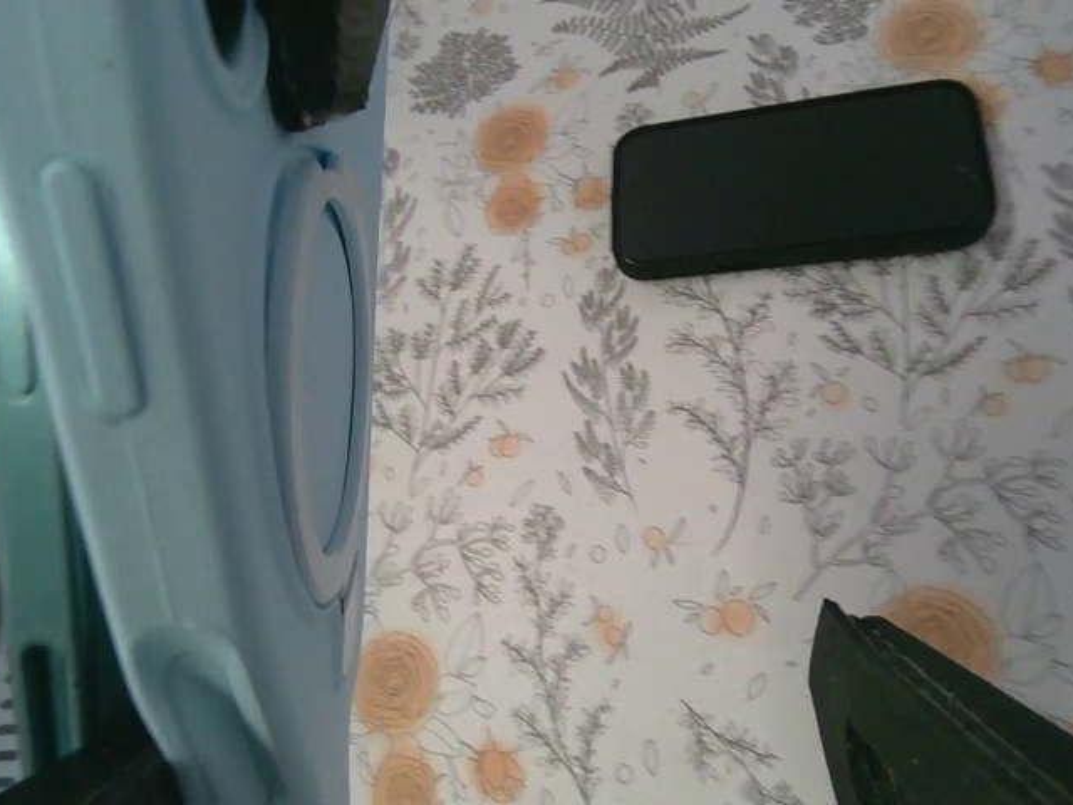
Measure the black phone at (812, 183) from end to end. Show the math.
Real size ≈ 15.0 cm
Endpoints: (612, 212), (987, 158)
Size in pixels = √((987 - 612)² + (212 - 158)²) = 379 px
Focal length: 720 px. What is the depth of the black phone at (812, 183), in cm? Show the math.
Distance = focal length · real size / size in pixels = 720 · 15.0 / 379 = 28.5 cm
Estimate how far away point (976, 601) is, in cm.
24.3
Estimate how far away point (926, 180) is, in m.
0.284
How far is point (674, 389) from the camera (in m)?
0.298
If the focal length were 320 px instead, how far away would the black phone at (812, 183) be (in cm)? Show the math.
Distance = focal length · real size / size in pixels = 320 · 15.0 / 379 = 12.7 cm
